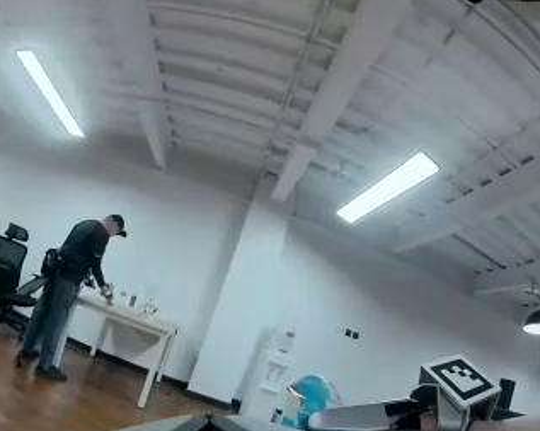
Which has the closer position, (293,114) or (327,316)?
(293,114)

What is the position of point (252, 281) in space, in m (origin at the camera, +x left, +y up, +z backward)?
(0.189, -0.776, -3.000)

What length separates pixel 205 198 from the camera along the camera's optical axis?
3401 millimetres

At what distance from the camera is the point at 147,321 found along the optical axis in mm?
1891

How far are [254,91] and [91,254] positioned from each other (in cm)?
205.8

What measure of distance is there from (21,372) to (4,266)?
139.0 cm

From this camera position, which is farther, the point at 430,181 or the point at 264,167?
the point at 264,167

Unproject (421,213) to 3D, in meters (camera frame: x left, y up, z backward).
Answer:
(-1.962, 0.090, -3.319)

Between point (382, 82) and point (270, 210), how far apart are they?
1.901m

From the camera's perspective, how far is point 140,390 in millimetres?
1928

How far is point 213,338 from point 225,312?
1.080 feet

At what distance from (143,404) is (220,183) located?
2795 mm

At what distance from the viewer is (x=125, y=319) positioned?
1802mm

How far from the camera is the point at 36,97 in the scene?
2609 millimetres

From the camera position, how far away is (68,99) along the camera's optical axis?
279.1 cm

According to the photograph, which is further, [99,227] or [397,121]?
[397,121]

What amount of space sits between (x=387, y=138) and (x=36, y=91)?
160.30 inches

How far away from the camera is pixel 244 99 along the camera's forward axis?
2.538 meters

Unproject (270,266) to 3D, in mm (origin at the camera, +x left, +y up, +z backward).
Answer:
(-9, -609, -3117)

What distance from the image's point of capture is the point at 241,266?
3030 mm

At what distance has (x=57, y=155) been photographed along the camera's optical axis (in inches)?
125.94
